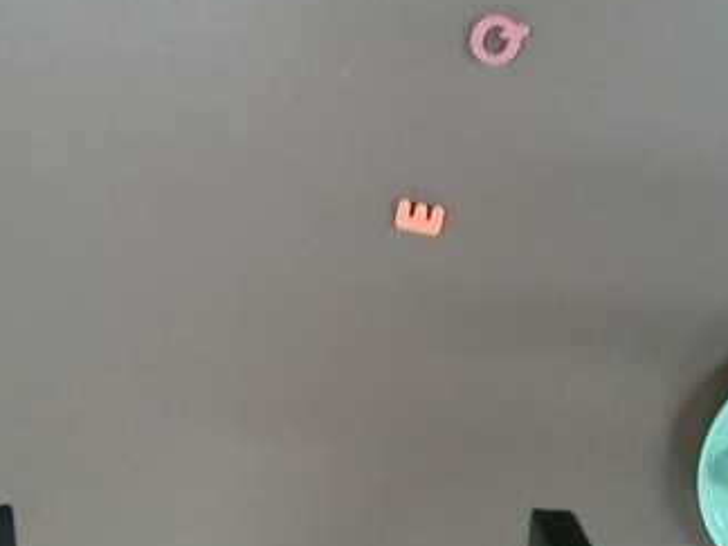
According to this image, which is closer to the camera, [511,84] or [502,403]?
[511,84]

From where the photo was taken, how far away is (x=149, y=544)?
0.682m

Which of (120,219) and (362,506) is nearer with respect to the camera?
(120,219)

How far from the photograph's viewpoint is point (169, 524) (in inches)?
26.68

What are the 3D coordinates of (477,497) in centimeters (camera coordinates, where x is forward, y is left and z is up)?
(66.7, -8.4, -16.8)

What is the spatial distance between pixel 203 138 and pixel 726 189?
0.364m

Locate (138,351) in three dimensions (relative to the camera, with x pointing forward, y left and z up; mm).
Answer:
(643, 168, -58)

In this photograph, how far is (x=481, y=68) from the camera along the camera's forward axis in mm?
589

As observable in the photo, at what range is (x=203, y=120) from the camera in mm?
600

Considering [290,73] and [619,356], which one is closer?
[290,73]

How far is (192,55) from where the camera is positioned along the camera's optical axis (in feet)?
1.932

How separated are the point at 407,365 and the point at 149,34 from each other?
0.297 metres

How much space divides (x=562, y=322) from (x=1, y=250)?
41.1 cm

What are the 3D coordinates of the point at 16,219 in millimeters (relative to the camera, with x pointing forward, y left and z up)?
(619, 252, 39)

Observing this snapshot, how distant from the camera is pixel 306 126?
600 millimetres

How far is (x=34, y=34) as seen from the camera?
0.586 meters

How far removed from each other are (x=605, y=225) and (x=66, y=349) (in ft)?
1.318

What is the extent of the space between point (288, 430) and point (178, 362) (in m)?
0.096

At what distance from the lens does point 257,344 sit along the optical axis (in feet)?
2.101

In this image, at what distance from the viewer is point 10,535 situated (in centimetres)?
15.2

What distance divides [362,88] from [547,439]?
290 millimetres
